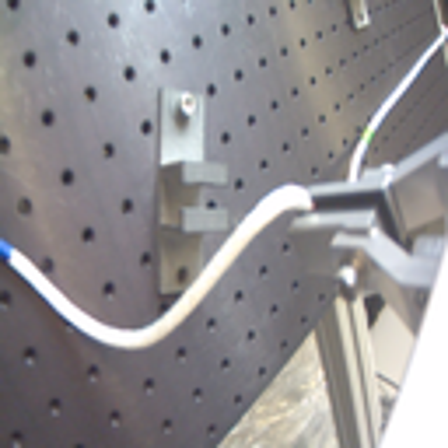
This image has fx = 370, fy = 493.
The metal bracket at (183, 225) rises 1 inch from the work surface.
